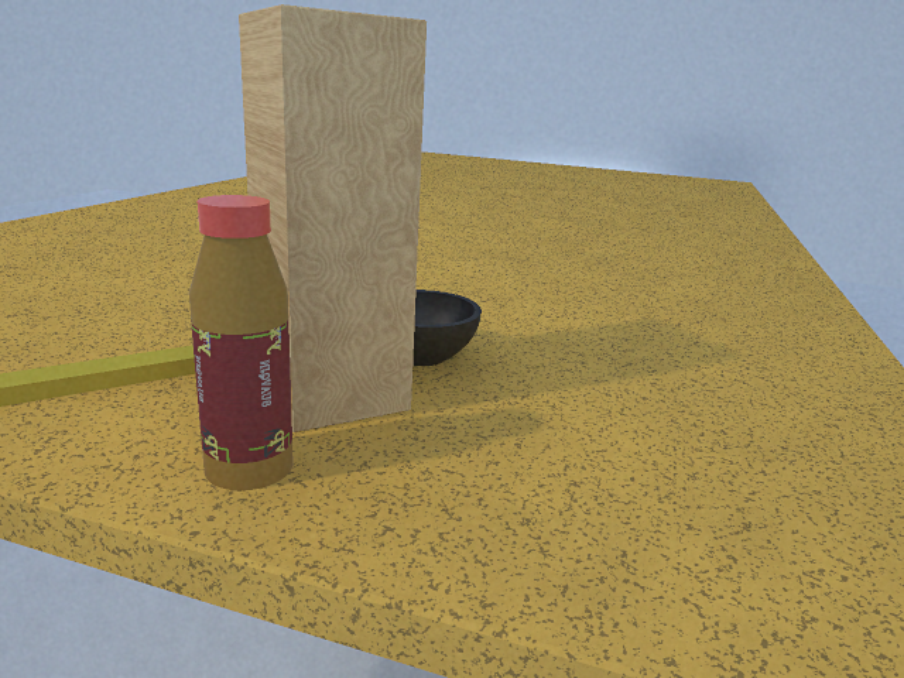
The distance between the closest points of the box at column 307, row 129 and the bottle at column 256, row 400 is 1.6 centimetres.
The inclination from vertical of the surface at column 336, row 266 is 0°.
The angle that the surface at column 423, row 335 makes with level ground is 81°.
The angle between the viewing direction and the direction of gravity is 69°.
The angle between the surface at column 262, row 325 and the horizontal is 90°.
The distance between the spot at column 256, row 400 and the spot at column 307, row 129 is 13.0 centimetres.
